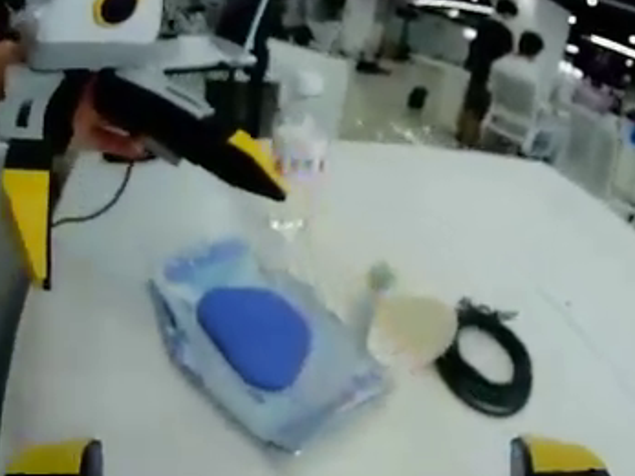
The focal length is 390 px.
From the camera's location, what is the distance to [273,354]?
281mm

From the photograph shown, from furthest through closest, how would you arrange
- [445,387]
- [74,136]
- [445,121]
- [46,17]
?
[445,121] → [445,387] → [74,136] → [46,17]

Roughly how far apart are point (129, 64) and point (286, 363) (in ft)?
0.762

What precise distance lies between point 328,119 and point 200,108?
2.039m

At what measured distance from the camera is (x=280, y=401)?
250 mm

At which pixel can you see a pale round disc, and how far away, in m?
(410, 326), 0.283 m

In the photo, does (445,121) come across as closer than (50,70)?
No

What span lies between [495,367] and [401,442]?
13.0 centimetres

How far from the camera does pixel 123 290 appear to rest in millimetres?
323

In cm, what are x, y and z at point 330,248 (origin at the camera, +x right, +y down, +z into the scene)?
(1.4, 1.1, 43.4)

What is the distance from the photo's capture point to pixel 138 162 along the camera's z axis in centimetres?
56.1

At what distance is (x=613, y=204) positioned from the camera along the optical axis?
249.7 cm

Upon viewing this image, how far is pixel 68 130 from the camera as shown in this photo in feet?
0.694

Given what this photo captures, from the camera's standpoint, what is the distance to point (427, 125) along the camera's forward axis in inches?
169.97

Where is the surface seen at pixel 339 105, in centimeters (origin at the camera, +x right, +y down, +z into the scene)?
(12.8, -76.2, 213.6)

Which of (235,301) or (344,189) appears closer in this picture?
(235,301)

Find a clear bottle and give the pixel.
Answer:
[299, 156]

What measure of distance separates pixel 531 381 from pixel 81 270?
0.439 metres

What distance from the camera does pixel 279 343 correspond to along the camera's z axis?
29.0 centimetres

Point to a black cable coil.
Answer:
(487, 363)
